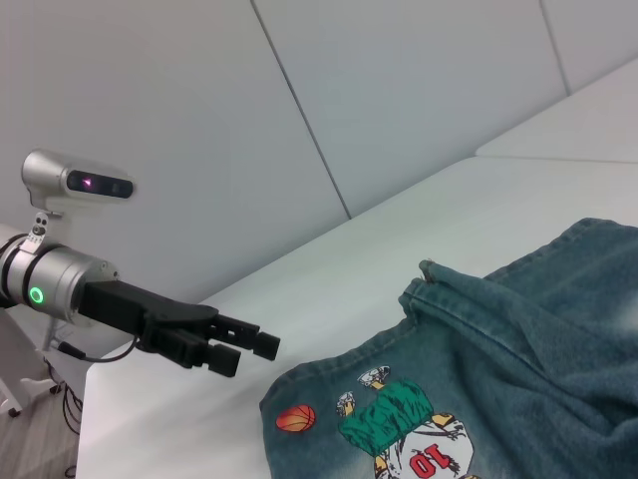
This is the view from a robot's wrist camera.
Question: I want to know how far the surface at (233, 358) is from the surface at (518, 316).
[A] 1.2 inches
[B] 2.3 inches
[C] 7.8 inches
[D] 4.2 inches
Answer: [C] 7.8 inches

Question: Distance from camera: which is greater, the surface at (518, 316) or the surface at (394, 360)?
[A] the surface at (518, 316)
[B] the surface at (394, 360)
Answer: [B] the surface at (394, 360)

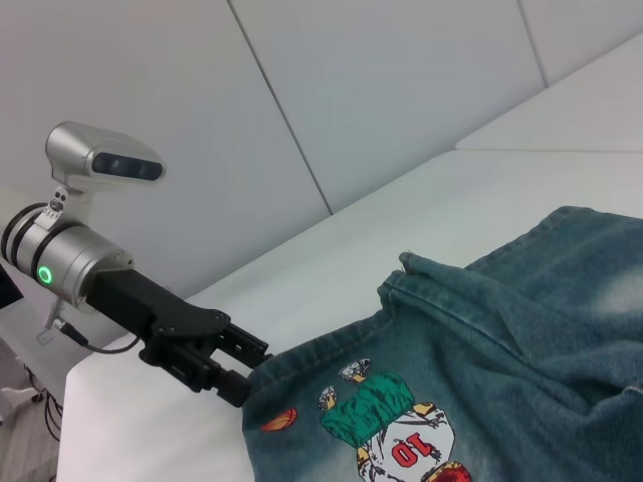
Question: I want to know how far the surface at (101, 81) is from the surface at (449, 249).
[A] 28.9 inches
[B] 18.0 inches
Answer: [B] 18.0 inches

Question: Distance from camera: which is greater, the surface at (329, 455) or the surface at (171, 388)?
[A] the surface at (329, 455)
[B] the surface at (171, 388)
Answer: [B] the surface at (171, 388)

